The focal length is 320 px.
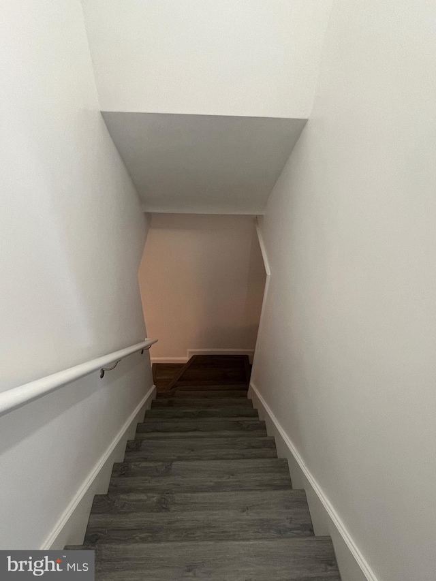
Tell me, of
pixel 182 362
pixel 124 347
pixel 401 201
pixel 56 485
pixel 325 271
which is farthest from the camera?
pixel 182 362

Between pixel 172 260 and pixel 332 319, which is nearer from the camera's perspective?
pixel 332 319

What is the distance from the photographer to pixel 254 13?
1.63 m

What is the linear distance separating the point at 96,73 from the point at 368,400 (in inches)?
82.6

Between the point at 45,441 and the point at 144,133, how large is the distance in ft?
6.01

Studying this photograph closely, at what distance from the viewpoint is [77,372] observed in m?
1.28

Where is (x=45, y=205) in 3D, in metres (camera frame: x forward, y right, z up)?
(1.21, -0.64, 0.32)

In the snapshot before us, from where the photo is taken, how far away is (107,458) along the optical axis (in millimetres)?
2002

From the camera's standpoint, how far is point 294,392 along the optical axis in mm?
2223

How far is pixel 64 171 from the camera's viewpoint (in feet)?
4.48

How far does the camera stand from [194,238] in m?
4.64

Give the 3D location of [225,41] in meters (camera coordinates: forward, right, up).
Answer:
(1.70, 0.04, 1.31)

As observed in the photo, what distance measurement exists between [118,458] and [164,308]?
3.60 metres

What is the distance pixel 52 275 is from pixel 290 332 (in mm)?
1655

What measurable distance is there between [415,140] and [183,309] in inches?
196

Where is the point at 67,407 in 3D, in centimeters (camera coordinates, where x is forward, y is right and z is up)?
(145, -68, -53)

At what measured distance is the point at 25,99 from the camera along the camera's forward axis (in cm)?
105

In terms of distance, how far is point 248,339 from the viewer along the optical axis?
6367 mm

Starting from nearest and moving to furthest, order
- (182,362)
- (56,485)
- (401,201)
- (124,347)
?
(401,201)
(56,485)
(124,347)
(182,362)

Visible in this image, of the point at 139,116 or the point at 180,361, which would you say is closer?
the point at 139,116

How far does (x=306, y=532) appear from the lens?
1.77 m

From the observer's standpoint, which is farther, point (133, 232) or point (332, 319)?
point (133, 232)

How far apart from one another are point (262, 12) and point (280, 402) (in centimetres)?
253
